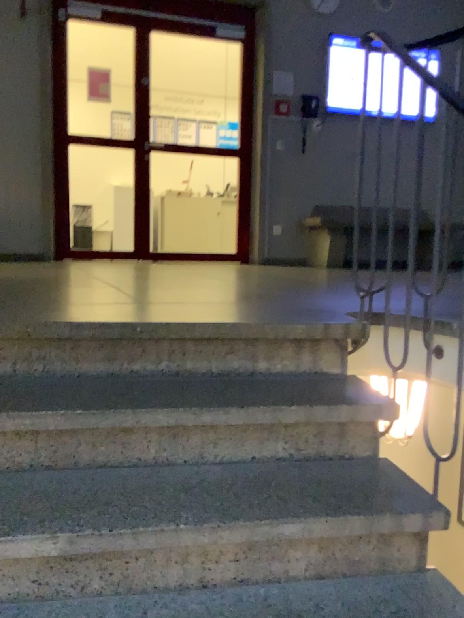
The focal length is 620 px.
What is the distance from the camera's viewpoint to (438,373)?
196cm

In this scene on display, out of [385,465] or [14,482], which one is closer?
[14,482]

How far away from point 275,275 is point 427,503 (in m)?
2.01

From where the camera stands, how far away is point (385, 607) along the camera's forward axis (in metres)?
1.31

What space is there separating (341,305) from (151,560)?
3.95 ft

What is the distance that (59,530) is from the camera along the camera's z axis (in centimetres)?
128

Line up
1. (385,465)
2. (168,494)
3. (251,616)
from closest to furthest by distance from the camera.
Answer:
(251,616) → (168,494) → (385,465)

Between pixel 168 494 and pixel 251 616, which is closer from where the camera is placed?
pixel 251 616

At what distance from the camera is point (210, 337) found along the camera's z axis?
6.19ft

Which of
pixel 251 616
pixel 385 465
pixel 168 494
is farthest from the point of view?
pixel 385 465

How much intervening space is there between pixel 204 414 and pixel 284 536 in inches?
15.0

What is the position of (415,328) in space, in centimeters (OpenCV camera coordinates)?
(57, 6, 193)

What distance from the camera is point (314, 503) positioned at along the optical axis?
1426mm

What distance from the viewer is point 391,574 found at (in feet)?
4.70

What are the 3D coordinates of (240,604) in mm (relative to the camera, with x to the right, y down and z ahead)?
(17, 620, 1298)

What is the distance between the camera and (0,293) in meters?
2.21

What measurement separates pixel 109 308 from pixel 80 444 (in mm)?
585

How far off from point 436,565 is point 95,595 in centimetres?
85

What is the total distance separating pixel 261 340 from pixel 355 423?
1.34 ft

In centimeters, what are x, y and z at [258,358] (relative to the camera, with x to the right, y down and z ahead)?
(8, 15, 191)

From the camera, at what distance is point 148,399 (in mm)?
1639

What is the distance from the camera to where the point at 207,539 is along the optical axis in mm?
1330
